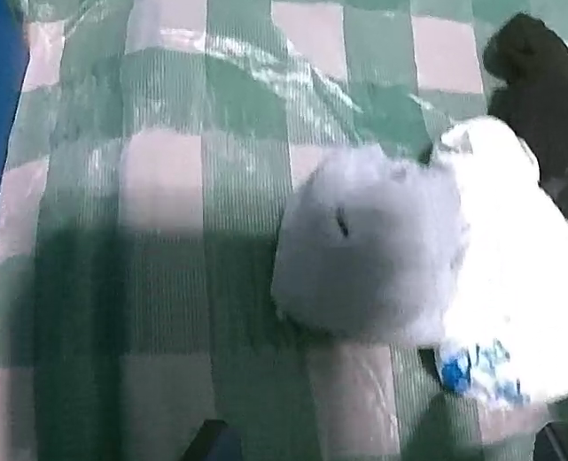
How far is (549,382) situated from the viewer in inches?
5.46

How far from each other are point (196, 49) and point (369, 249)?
10.4 cm

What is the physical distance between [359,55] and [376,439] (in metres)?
0.141

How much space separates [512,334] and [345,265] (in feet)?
0.184

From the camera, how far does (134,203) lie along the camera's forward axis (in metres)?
0.161

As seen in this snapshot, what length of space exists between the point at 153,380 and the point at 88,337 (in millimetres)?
24

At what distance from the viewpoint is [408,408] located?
159 millimetres

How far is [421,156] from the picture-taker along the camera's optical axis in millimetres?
194

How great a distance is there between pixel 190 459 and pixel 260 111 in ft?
0.402

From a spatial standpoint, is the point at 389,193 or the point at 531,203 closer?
the point at 389,193

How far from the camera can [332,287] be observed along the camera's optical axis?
13.4 centimetres

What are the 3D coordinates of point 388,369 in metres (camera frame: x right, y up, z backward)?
(0.032, -0.043, -0.163)

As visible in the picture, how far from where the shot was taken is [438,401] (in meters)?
0.162

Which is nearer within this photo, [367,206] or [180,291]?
[367,206]

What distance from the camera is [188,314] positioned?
0.153 metres

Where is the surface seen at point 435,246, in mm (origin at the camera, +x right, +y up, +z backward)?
(39, -4, -135)

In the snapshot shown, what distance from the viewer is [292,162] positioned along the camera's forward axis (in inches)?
7.14

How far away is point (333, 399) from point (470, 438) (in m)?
0.049

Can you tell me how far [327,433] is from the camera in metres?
0.151

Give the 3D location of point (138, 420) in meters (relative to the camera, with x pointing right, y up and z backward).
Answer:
(-0.041, -0.050, -0.138)

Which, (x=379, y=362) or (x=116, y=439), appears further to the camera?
(x=379, y=362)
